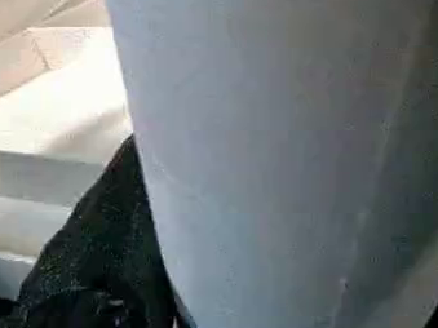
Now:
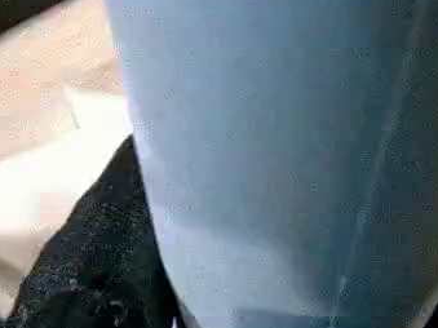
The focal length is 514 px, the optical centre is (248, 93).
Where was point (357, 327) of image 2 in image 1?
on the gripper
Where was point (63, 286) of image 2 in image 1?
on the gripper
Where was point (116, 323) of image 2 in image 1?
on the gripper
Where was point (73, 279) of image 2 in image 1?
on the gripper
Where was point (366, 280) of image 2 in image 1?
on the gripper
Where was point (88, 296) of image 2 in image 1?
on the gripper
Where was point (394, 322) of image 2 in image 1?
on the gripper
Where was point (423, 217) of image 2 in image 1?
on the gripper
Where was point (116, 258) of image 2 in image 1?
on the gripper
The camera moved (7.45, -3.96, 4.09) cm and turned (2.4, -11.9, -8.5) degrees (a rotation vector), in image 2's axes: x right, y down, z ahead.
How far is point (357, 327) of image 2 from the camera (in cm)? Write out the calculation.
In image 1: it moves with the camera, so can't triangulate
Estimated depth ≈ 6.8 cm
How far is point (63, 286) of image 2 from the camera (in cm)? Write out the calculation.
In image 1: it moves with the camera, so can't triangulate
Estimated depth ≈ 6.9 cm
